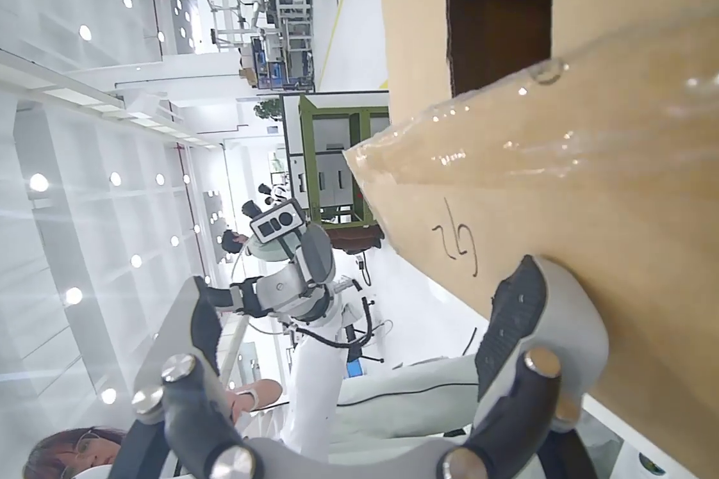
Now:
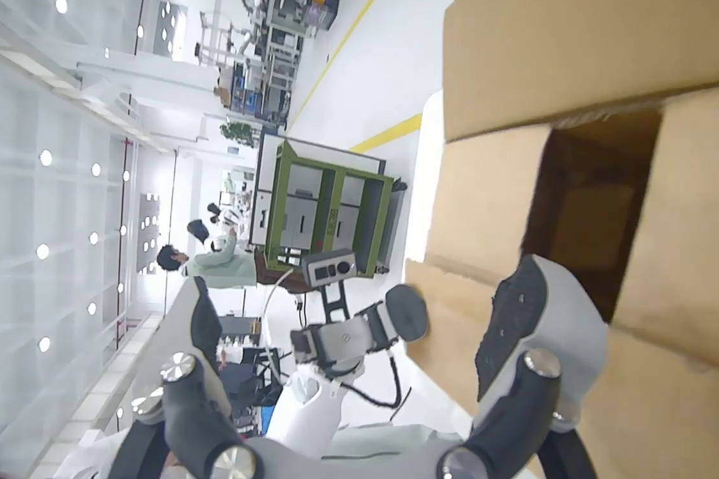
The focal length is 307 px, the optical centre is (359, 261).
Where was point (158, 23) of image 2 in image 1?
[174, 22]
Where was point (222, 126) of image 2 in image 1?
[256, 107]
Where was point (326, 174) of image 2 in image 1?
[352, 121]
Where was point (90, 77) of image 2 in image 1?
[130, 94]
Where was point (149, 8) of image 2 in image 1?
[162, 10]
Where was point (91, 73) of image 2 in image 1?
[129, 90]
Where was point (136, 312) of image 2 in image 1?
hidden
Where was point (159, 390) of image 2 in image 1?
on the gripper
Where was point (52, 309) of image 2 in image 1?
[158, 306]
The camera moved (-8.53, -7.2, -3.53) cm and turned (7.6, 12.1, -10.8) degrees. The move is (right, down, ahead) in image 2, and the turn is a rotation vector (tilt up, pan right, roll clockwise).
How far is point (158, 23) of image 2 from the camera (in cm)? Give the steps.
Same point in image 1: (174, 22)
Lens distortion: too large to triangulate
Depth by eye: about 562.1 cm
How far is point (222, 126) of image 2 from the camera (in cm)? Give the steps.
Same point in image 1: (256, 107)
Lens distortion: small
Without the rotation = (256, 107) rotated by (-7.6, -12.1, 10.8) degrees = (216, 122)
Disparity in x = 216 - 222 = -6 px, too small to triangulate
Depth by eye: about 641.2 cm
